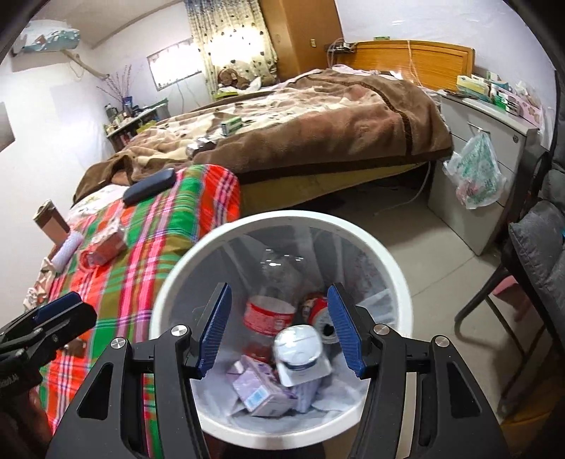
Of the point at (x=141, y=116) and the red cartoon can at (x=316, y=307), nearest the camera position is the red cartoon can at (x=316, y=307).
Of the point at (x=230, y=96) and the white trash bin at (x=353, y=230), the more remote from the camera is the point at (x=230, y=96).
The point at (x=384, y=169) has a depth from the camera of 27.2 inches.
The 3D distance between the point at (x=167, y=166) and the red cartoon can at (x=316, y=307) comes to 26.8 inches.
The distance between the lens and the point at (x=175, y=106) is 84.1 inches.
